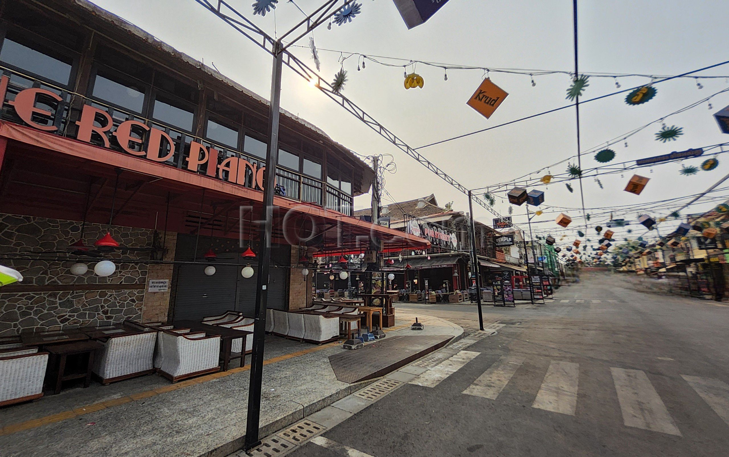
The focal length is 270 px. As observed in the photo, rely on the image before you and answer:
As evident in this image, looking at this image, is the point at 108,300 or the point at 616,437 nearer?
the point at 616,437

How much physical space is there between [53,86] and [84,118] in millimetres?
1446

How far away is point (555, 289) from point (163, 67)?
169 ft

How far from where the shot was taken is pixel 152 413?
13.1ft

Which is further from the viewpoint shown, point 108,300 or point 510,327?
point 510,327

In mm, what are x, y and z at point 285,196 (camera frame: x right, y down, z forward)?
(-2682, -1092, 9281)

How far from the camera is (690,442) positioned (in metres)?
3.43

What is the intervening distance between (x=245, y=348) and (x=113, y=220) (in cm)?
498

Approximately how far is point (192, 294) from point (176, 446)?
21.2 feet

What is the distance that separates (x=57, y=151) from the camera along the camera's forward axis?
373 cm

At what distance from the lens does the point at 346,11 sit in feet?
12.8

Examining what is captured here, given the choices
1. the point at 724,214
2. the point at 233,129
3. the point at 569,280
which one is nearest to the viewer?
the point at 233,129

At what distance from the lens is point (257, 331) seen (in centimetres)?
356

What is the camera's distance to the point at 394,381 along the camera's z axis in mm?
5723

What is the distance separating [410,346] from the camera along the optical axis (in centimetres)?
809

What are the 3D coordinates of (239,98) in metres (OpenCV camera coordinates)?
(-3.83, -3.98, 8.37)

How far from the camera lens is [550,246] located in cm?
4516

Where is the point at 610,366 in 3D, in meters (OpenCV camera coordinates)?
(5.82, 3.28, 6.47)

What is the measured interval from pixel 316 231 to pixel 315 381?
5.67 meters

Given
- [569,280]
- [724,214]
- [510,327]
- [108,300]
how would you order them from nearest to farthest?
1. [108,300]
2. [510,327]
3. [724,214]
4. [569,280]

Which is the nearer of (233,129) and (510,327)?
(233,129)

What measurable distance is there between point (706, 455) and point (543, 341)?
6.45m

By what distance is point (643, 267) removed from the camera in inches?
2287
